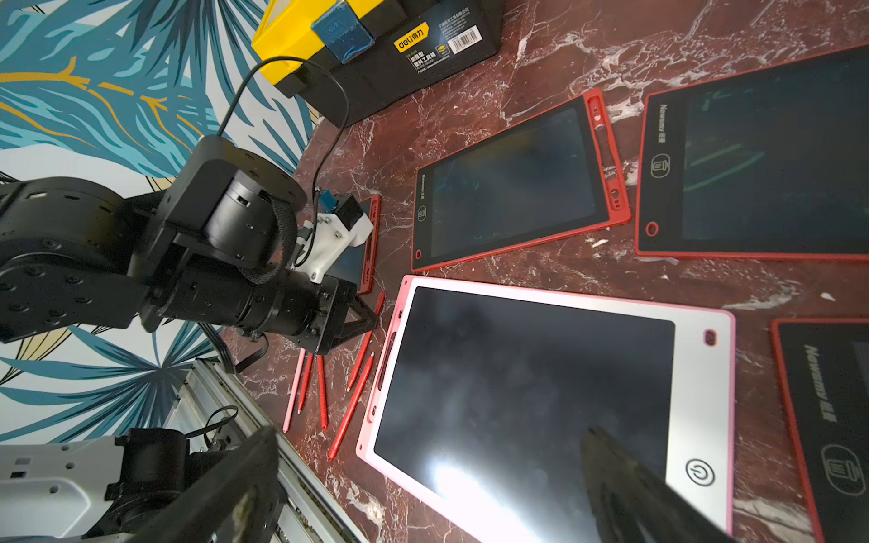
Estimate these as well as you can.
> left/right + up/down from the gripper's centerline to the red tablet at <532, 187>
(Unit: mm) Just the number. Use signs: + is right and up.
[104, 17]
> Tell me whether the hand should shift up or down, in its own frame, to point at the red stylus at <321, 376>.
down
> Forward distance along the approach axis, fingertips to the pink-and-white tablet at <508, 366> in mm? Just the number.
138
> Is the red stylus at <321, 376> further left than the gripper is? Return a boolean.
True
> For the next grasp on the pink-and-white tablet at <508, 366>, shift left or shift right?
right
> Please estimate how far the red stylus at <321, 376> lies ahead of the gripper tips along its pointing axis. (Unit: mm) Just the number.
229
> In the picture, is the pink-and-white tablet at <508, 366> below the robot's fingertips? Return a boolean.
False
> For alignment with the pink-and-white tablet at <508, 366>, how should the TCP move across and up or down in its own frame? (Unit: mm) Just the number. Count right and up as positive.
[69, -102]
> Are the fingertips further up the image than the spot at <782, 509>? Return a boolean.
True
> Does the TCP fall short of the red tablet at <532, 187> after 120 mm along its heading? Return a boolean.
True
